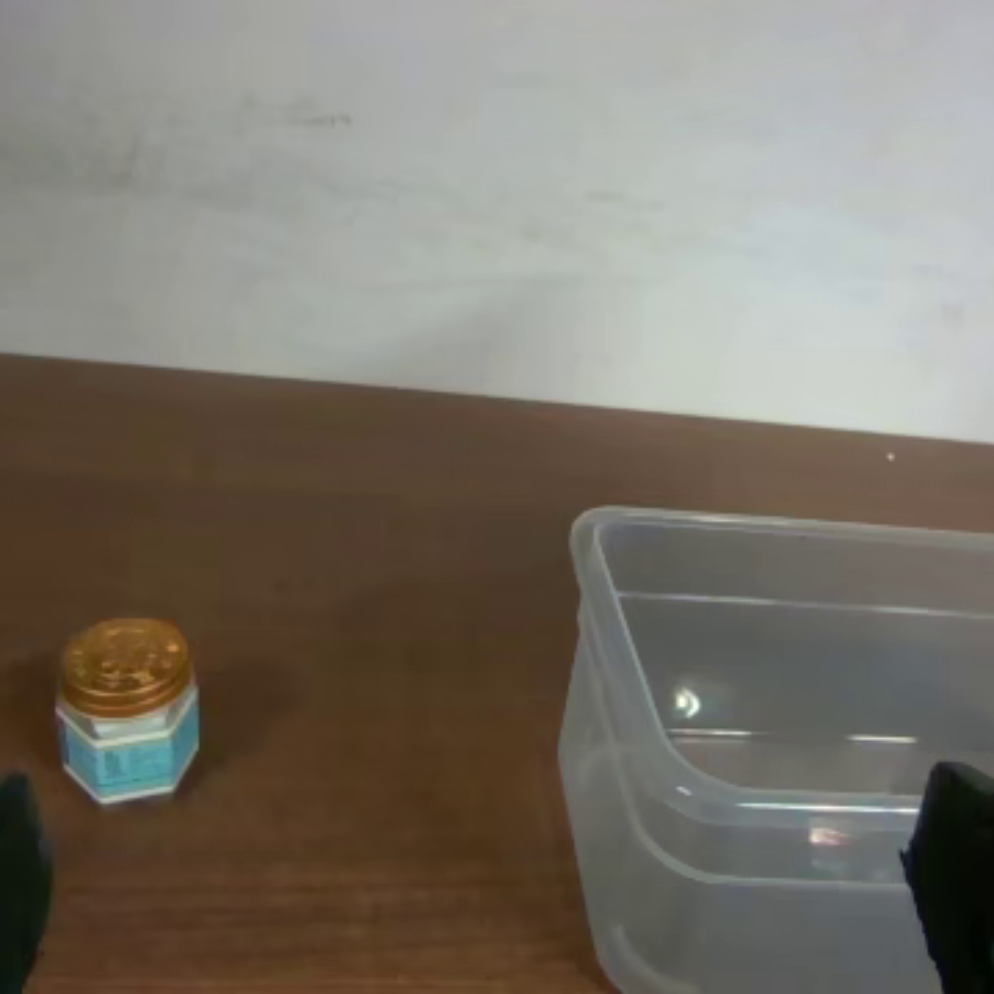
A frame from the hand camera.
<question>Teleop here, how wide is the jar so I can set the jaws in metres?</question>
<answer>0.042</answer>
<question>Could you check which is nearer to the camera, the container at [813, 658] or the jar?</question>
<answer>jar</answer>
